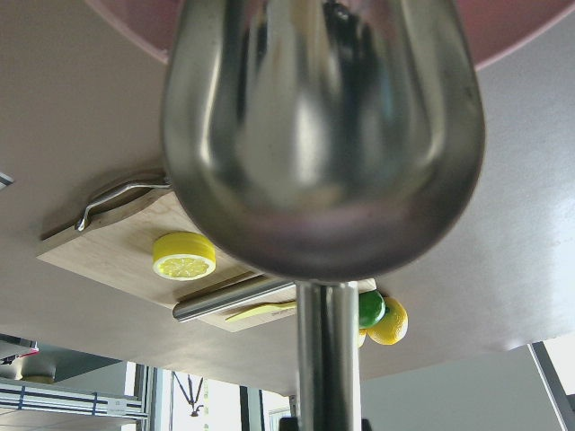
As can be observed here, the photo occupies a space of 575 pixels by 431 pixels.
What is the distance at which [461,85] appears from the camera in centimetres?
10.1

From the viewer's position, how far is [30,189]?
0.341 metres

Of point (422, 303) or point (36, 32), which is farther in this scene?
point (422, 303)

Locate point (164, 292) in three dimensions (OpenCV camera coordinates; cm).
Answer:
(-14.7, 9.3, 49.4)

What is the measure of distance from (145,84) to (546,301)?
0.772 m

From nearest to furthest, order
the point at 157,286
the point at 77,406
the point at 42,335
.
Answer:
the point at 157,286, the point at 42,335, the point at 77,406

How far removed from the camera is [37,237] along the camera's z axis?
40.0cm

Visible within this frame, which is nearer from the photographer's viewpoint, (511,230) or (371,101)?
(371,101)

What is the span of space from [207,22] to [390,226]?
6.3 cm

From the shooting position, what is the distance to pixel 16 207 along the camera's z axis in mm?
359

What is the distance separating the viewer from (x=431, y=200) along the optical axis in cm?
9.7

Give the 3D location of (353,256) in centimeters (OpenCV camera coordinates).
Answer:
(1.4, 0.9, 9.3)

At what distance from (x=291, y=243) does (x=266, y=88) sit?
3.4cm

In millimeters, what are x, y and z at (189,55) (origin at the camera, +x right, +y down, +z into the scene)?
(-24, -38, 100)

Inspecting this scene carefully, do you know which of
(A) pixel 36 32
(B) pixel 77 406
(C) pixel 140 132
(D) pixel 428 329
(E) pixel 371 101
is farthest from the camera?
(B) pixel 77 406

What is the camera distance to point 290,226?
0.093m

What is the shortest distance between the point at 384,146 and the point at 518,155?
34.6 cm

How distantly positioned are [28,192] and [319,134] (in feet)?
1.116

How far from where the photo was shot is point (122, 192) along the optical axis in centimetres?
35.7

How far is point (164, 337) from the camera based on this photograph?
0.681 meters

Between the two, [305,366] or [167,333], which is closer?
[305,366]

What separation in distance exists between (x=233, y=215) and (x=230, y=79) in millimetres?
31

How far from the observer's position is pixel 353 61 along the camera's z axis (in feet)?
0.288
